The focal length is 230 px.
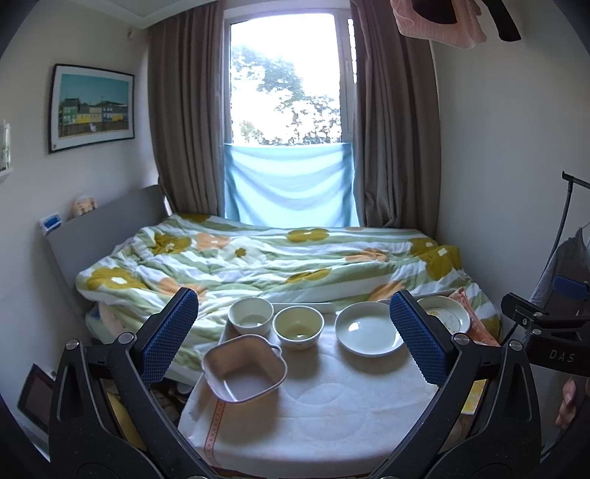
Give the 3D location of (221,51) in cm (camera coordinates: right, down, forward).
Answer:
(-60.5, -140.5, 135.0)

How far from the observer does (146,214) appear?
131.3 cm

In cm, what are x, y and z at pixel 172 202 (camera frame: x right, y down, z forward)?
(-103.5, -19.6, 168.0)

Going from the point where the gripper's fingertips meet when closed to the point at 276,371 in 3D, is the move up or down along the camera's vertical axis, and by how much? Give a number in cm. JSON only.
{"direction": "down", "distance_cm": 24.9}

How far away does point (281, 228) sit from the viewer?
1.583 meters

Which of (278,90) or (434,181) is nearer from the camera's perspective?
(434,181)

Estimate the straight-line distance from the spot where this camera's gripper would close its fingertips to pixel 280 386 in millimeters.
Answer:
360

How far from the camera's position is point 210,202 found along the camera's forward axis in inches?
66.80

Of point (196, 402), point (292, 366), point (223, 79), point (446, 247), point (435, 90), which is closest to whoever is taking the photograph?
point (196, 402)

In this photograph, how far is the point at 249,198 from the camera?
1.710m

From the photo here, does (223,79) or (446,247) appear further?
(223,79)

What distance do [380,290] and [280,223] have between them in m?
1.012

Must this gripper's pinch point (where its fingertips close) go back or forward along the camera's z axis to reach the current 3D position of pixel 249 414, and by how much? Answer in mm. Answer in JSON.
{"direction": "forward", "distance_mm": 163}

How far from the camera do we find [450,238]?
122.9 centimetres

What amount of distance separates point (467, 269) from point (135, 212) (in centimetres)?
207.7

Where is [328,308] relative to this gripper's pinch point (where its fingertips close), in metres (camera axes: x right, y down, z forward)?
(0.083, 0.177, 0.416)

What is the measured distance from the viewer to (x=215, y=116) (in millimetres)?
1491

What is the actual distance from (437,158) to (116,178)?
2.275 meters

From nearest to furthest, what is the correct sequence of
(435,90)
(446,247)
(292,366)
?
(292,366), (446,247), (435,90)

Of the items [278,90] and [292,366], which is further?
[278,90]

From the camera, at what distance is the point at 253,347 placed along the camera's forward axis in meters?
0.415

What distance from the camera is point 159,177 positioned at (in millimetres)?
1654

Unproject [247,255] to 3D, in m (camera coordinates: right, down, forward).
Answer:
(-0.266, 0.165, 1.224)

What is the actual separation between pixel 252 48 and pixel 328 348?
2097mm

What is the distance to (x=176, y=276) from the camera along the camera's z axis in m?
0.976

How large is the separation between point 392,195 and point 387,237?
30.8 centimetres

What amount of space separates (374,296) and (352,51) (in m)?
1.707
